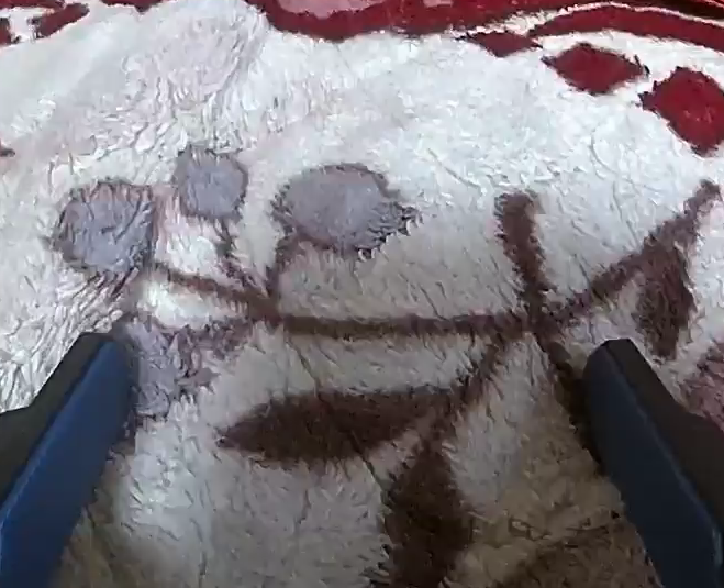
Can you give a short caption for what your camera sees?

Open gripper above a patterned fluffy blanket

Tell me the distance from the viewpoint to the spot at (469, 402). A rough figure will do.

12 cm

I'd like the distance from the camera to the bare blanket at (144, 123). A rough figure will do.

15 cm

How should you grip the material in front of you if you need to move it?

Pinch a fold and lift gently

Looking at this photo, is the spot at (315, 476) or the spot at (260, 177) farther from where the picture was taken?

The spot at (260, 177)

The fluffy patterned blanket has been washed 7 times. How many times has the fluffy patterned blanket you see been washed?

It has been washed 7 times.

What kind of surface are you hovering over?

A soft, fleecy patterned blanket

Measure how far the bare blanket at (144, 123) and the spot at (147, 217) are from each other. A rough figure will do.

3 cm

